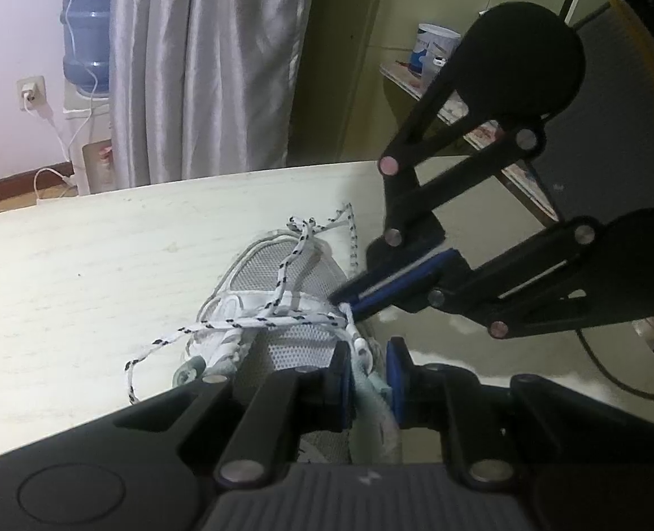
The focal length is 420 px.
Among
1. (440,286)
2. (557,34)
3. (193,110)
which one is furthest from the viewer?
(193,110)

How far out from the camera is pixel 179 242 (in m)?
0.297

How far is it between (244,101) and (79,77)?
48.3 cm

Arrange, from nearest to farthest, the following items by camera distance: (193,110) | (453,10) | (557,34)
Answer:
1. (557,34)
2. (193,110)
3. (453,10)

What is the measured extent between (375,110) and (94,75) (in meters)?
0.700

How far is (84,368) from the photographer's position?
0.213 meters

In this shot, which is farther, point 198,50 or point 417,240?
point 198,50

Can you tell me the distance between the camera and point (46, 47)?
2.699 feet

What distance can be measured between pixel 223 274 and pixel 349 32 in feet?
2.583

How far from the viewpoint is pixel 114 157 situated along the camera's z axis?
908 mm

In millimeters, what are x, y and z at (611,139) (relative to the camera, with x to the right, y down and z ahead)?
(95, -42, 113)

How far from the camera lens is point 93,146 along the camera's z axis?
0.888m

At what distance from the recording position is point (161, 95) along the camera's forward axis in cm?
76.0

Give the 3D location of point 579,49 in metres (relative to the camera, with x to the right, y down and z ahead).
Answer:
(0.079, -0.069, 0.104)

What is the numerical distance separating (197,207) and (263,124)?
0.408 m

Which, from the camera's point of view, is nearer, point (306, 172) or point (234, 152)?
point (306, 172)

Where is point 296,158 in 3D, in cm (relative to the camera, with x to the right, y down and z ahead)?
(-8.5, -28.9, 112.1)

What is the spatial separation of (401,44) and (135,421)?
1.021 m

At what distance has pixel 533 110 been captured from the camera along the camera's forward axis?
0.126 meters

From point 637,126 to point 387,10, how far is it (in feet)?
2.912

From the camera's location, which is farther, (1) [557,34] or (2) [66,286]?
(2) [66,286]

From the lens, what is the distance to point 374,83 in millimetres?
957

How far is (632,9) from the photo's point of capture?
0.087 metres
